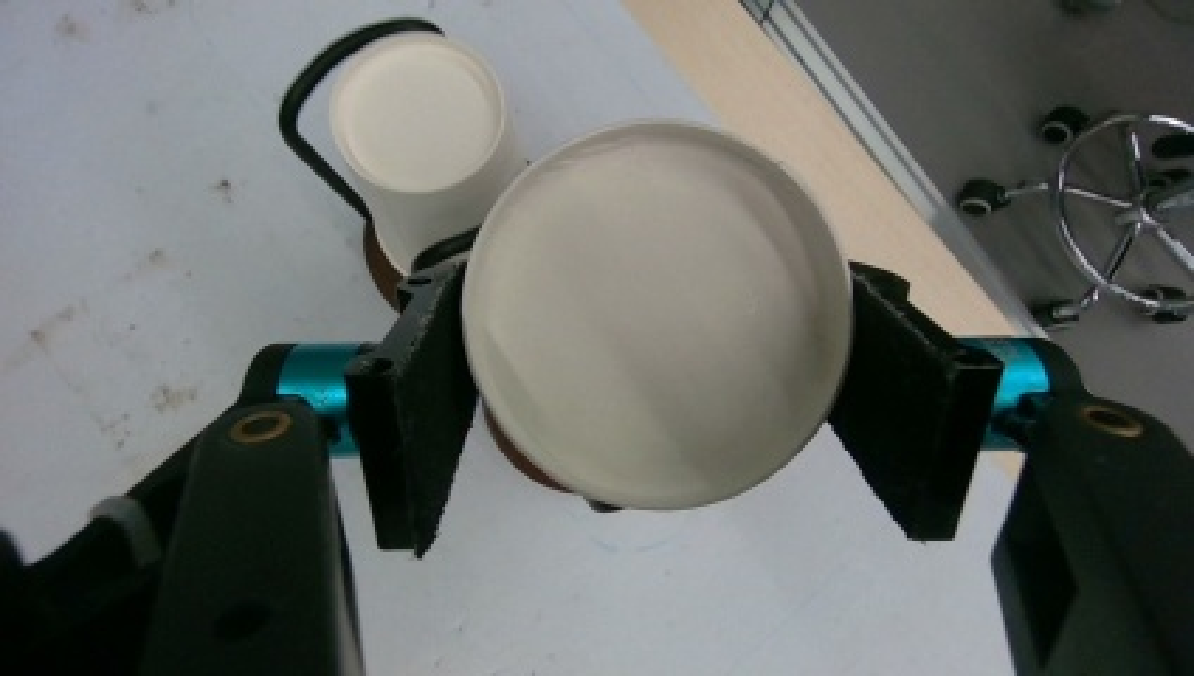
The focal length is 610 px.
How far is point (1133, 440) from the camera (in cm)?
6.7
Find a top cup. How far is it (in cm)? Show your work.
Position in the image: (420, 119)
Endpoints: (385, 40), (468, 229)
Apparent size = sqrt((468 - 385)^2 + (229 - 40)^2) = 206 px
True size ≈ 6.4 cm
Distance from the camera = focal length * true size / apparent size = 610 * 6.4 / 206 = 19.0 cm
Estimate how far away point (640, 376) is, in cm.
9.8
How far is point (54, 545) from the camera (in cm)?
29.9
